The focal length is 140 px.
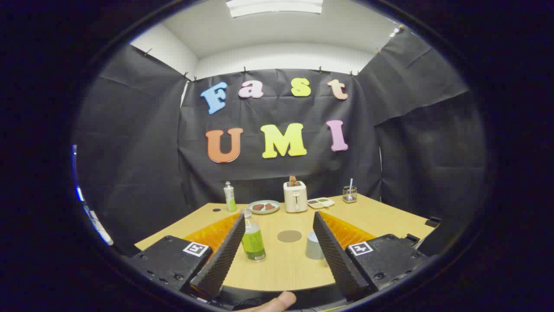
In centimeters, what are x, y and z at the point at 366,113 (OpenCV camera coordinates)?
(83.8, -50.9, 111.0)

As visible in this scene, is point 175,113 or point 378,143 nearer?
point 175,113

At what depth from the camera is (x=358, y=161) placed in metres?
1.08

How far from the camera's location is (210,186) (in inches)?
38.60

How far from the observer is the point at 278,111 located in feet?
3.63

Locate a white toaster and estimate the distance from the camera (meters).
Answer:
[295, 196], 0.728 meters

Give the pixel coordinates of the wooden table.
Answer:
(277,268)

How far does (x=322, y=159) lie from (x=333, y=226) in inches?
39.48

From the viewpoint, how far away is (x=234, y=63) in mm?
1134

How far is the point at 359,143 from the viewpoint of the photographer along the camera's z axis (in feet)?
3.60

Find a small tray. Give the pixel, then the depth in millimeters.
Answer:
(320, 202), 806 millimeters

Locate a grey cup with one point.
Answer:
[315, 246]

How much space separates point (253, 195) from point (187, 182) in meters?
0.57

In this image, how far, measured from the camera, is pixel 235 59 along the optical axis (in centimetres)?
114.0

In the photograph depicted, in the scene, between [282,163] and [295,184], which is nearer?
[295,184]

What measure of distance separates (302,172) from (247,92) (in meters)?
0.94

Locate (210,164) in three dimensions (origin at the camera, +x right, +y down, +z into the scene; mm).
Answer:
(-561, 53, 1005)

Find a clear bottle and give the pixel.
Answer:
(253,238)

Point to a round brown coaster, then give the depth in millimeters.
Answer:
[289,236], 462 millimeters

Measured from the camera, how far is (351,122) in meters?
1.11

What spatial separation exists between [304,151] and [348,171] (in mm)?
420

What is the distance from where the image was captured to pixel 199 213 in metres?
0.68

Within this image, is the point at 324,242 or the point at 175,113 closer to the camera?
the point at 324,242
